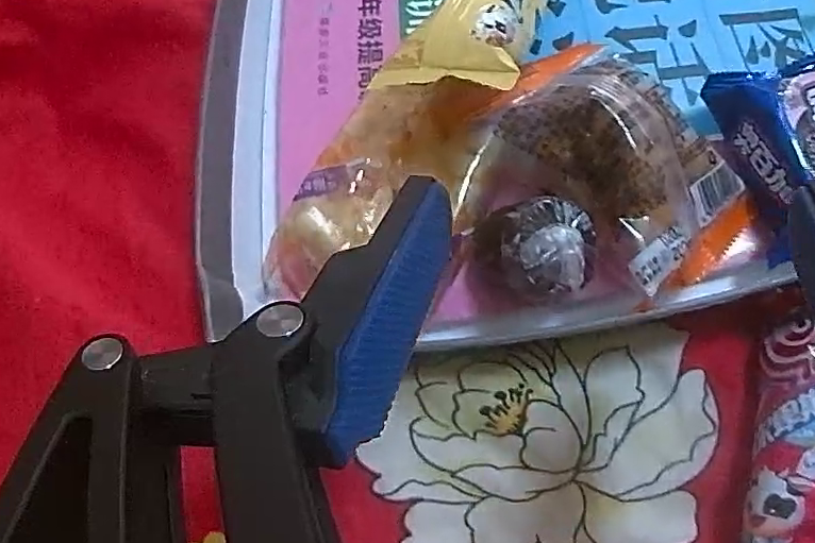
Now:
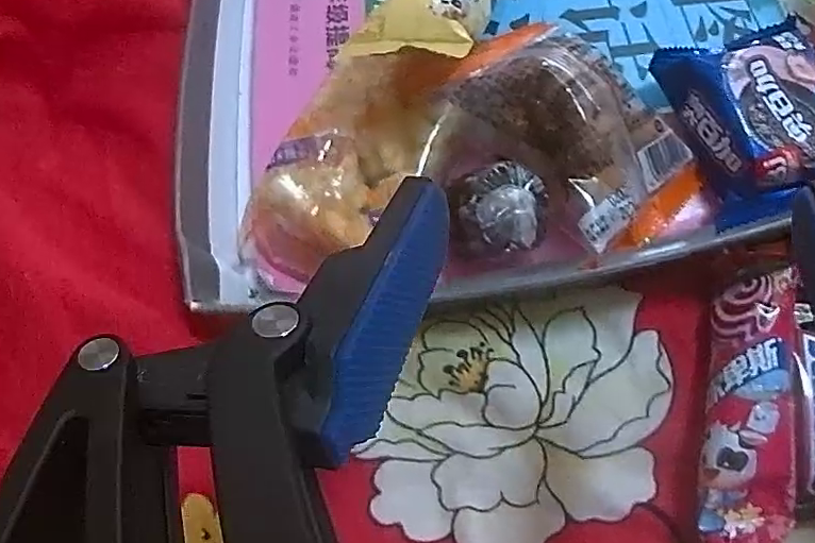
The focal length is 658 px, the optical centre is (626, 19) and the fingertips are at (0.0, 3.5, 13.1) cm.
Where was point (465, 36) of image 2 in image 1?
[510, 64]
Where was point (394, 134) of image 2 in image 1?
[431, 165]
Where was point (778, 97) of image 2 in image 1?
out of view
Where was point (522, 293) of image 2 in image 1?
[565, 334]
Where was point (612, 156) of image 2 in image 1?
[665, 193]
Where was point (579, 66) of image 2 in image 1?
[631, 96]
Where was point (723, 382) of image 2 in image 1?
[772, 427]
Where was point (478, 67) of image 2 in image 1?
[521, 94]
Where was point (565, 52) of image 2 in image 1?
[616, 80]
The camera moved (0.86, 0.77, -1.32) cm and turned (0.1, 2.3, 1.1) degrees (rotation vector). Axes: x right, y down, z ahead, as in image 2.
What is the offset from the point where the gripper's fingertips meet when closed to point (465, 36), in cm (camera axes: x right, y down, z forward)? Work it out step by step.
Match in image 1: (510, 64)
Lens distortion: small
Corrected for the turn = (510, 64) rotated by (-0.1, -2.3, -1.1) degrees = (483, 68)
Shift in y = 68 − 36 = 32 px
Pixels from centre = 68 − 19 = 49 px
Depth = (focal length × move down − pixels from centre × move ahead) / shift = (658 × 0.77 − 49 × (-1.32)) / 32 = (506.66 − (-64.68)) / 32 = 571.34 / 32 = 17.9 cm
Right of the camera = (x − centre x) × depth / focal length = (465 − 626) × 17.9 / 658 = -4.4 cm
Down from the camera = (y − centre y) × depth / focal length = (36 − 19) × 17.9 / 658 = 0.5 cm
From the fingertips = (right, down, depth) − fingertips = (-4.4, 0.5, 17.9) − (0.0, 3.5, 13.1) = (-4.4, -3.0, 4.8) cm
Between the fingers? no
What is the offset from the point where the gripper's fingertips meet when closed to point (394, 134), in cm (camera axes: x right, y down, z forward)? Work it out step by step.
Match in image 1: (431, 165)
Lens distortion: small
Corrected for the turn = (431, 165) rotated by (-0.1, -2.3, -1.1) degrees = (405, 172)
Shift in y = 172 − 134 = 38 px
Pixels from centre = 172 − 19 = 153 px
Depth = (focal length × move down − pixels from centre × move ahead) / shift = (658 × 0.77 − 153 × (-1.32)) / 38 = (506.66 − (-201.96)) / 38 = 708.62 / 38 = 18.6 cm
Right of the camera ≈ -7.0 cm
Down from the camera ≈ 3.5 cm
From the fingertips = (right, down, depth) − fingertips = (-7.0, 3.5, 18.6) − (0.0, 3.5, 13.1) = (-7.0, 0.0, 5.5) cm
Between the fingers? no
